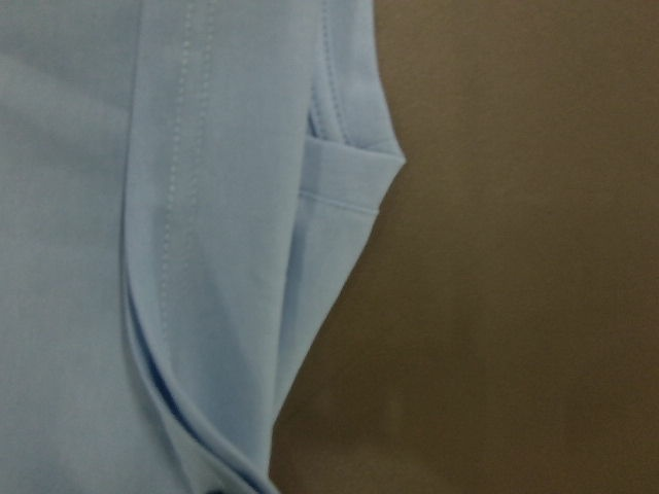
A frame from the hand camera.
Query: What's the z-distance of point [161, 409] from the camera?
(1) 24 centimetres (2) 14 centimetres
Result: (2)
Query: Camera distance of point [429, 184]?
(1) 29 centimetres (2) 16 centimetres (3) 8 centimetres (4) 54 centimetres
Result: (2)
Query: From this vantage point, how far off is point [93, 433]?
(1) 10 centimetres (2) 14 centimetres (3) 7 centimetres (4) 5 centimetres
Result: (2)
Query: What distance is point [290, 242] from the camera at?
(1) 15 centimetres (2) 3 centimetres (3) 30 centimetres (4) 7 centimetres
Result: (1)
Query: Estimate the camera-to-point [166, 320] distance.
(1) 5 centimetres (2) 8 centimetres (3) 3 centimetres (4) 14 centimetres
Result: (4)
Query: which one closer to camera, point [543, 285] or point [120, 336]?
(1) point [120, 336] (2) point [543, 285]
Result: (1)
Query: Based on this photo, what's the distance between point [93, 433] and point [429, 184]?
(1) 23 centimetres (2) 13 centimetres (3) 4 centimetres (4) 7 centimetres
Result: (2)
